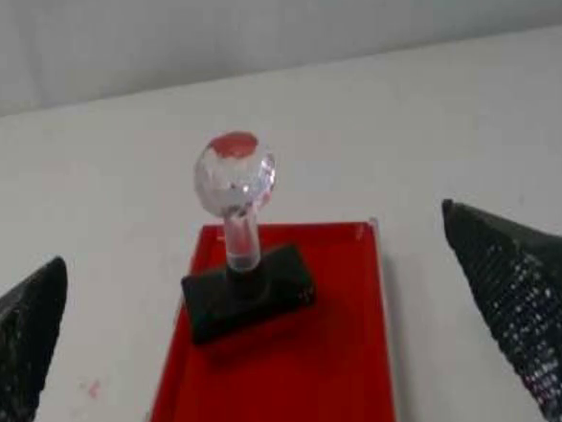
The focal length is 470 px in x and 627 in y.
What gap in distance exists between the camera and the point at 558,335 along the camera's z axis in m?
0.092

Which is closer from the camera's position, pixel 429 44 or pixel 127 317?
pixel 127 317

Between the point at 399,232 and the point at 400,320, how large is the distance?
0.168ft

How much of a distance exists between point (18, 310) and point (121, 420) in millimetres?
117

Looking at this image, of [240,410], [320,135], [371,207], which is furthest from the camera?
[320,135]

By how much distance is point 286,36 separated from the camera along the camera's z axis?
0.389 m

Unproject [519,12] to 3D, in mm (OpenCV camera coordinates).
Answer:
(195, -123, 397)

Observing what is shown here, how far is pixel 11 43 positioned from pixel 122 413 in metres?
0.298

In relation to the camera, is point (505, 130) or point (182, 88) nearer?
point (505, 130)

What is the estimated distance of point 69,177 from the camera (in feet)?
1.060

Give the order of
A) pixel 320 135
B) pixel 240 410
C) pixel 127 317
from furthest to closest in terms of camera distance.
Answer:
1. pixel 320 135
2. pixel 127 317
3. pixel 240 410

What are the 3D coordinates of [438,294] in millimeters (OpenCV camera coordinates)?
(74, 30, 235)

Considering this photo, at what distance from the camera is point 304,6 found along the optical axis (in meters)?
0.380

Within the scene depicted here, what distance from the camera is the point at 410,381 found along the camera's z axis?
203mm

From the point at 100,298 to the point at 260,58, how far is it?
0.217 meters

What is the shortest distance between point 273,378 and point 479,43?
31.9 cm

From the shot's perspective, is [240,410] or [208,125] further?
[208,125]

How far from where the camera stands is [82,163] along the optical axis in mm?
333

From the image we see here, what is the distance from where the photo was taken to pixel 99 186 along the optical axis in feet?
1.026

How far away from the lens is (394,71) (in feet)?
1.288

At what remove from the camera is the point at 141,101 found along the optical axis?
392 millimetres

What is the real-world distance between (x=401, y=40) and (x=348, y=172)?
13.8 cm

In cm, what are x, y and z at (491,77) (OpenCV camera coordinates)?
(16.0, -7.8, 37.2)
